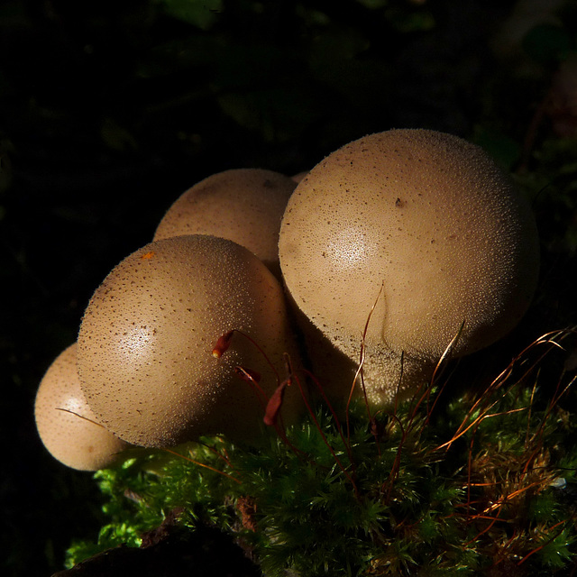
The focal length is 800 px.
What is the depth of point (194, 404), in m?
0.095
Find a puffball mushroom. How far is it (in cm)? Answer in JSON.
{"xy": [408, 253], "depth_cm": 8.9}
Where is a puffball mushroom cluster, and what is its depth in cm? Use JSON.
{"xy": [339, 274], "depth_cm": 9.1}
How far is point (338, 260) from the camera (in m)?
0.091
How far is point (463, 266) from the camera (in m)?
0.090
